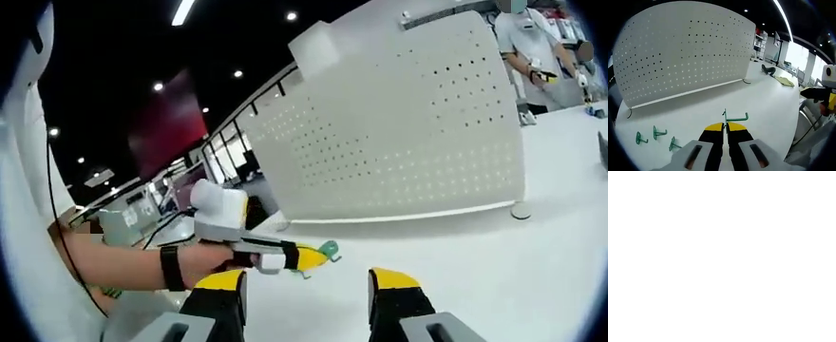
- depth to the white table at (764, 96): 34.8 cm
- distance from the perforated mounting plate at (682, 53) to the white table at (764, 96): 40.8 cm
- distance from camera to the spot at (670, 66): 20.1 cm
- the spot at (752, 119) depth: 22.5 cm
